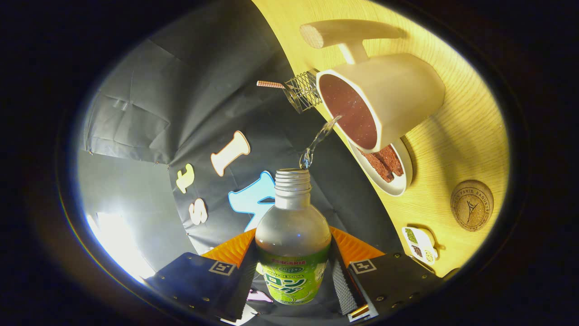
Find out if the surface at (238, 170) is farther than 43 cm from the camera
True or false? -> True
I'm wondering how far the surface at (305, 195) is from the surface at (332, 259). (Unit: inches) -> 2.6 in
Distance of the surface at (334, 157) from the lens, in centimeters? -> 56.3 cm
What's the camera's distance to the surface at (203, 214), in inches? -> 29.1 in
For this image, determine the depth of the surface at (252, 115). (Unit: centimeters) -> 72.3 cm
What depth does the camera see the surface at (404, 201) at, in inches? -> 11.6 in
